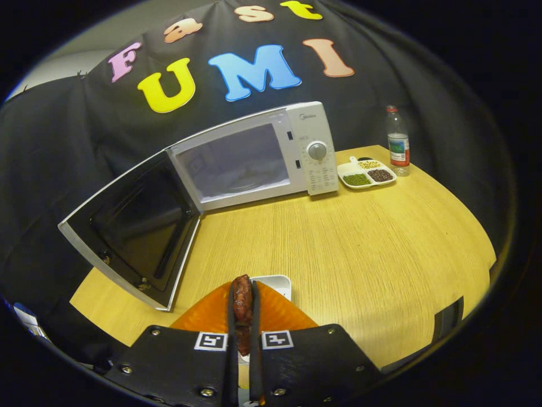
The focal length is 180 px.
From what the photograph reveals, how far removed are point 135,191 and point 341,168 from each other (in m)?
0.526

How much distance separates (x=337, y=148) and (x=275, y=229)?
1.865ft

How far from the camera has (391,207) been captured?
0.341 metres

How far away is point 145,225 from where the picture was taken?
9.48 inches

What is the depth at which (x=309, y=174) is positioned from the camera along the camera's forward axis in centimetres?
40.4

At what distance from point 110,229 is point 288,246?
0.951 ft

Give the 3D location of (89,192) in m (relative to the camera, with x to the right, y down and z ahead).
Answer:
(-0.949, -0.085, 0.623)

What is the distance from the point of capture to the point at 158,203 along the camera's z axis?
29.7 centimetres

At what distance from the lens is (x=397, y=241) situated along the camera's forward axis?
26.5 centimetres

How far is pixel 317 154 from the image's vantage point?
367 millimetres

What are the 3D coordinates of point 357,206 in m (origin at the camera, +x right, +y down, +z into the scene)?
(0.193, 0.005, 0.380)

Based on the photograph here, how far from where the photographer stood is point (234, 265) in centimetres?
31.7

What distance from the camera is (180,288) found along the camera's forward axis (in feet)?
0.937

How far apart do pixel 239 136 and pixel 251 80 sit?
46.6 centimetres

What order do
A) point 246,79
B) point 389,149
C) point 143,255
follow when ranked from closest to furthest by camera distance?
point 143,255
point 389,149
point 246,79

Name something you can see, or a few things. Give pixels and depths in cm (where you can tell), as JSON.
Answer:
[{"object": "small white dish", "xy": [275, 281], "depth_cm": 23.9}, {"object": "white divided tray", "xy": [366, 173], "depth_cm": 46.1}, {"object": "white microwave", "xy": [312, 152], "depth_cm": 36.8}, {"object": "clear plastic bottle", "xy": [397, 142]}]

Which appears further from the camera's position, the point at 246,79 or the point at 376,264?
the point at 246,79

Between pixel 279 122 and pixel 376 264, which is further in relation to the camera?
pixel 279 122
